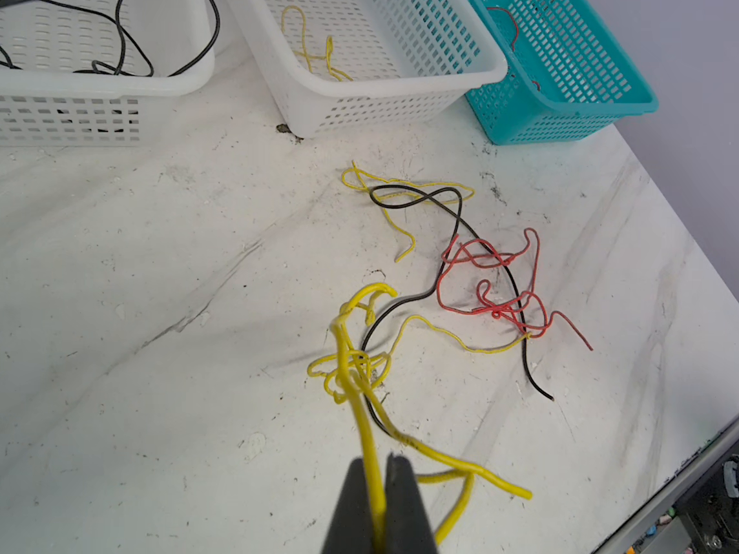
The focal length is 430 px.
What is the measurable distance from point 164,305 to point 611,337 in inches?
17.99

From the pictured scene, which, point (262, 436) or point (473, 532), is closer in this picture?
point (262, 436)

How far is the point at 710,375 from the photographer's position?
53.2cm

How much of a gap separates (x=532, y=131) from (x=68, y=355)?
51.5 centimetres

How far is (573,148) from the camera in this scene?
631mm

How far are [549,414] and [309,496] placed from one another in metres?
0.235

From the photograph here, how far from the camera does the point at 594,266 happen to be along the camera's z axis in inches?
21.07

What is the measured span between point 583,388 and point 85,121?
487 millimetres

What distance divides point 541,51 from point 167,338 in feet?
2.232

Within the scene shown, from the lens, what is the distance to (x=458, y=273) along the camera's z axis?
447 millimetres

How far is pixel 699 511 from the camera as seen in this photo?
0.429 meters

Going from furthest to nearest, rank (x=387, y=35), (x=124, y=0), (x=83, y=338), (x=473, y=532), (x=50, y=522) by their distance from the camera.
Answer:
(x=387, y=35) > (x=124, y=0) > (x=473, y=532) > (x=83, y=338) > (x=50, y=522)

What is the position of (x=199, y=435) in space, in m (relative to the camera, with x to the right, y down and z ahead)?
(-0.113, 0.097, 0.305)

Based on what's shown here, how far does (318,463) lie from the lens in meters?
0.325

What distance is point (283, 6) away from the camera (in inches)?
19.91

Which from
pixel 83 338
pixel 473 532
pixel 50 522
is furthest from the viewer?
pixel 473 532

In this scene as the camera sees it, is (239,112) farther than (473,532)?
Yes

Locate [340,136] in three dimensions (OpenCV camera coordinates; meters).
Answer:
(-0.032, -0.143, 0.463)

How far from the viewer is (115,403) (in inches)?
11.60

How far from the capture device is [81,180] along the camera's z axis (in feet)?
1.124

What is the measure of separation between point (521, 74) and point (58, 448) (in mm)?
498

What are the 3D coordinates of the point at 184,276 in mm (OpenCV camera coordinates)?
(-143, -2, 343)

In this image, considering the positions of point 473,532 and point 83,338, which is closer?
point 83,338
